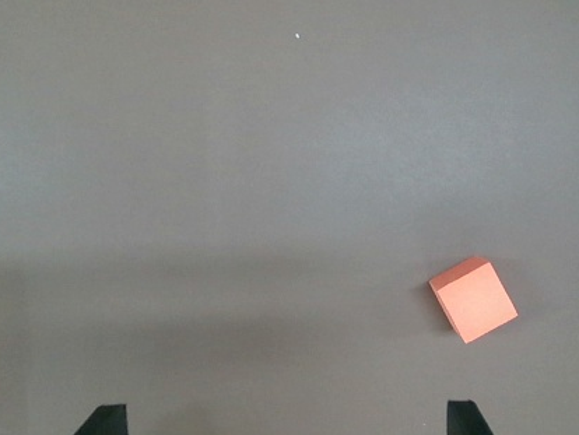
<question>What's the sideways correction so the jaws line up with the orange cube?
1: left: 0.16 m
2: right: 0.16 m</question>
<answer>2: right: 0.16 m</answer>
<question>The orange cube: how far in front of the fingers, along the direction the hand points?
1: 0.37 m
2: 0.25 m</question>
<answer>1: 0.37 m</answer>
